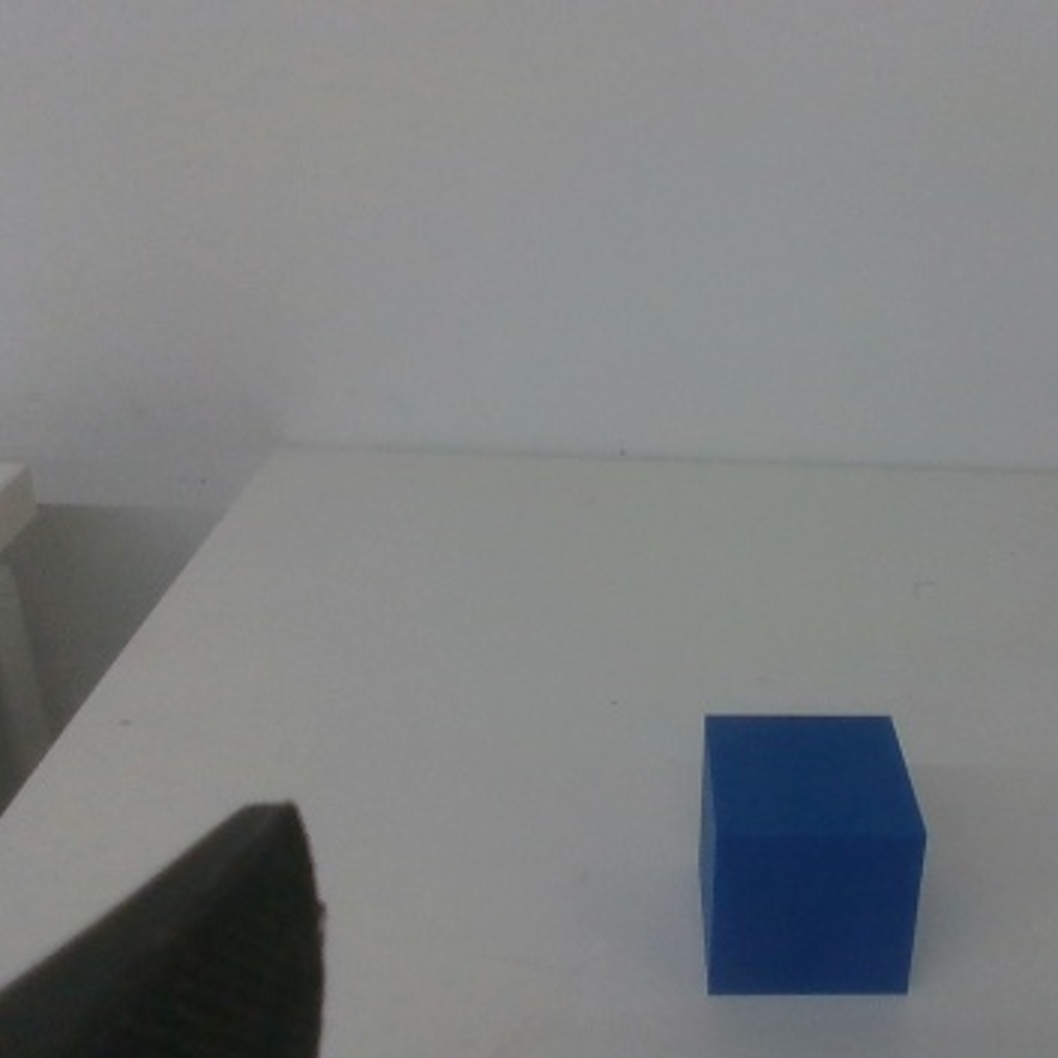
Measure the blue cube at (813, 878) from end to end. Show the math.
True span ≈ 6.9 cm
Opposite edges: (813, 717), (813, 993)
Span in the image = 993 - 717 = 276 px
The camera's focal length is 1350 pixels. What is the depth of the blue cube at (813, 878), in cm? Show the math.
Depth = focal length × true span / span in the image = 1350 × 6.9 / 276 = 33.8 cm
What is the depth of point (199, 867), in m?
0.101
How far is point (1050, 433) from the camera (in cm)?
63.6
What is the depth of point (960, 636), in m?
0.513
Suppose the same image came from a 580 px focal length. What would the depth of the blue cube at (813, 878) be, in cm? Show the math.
Depth = focal length × true span / span in the image = 580 × 6.9 / 276 = 14.5 cm
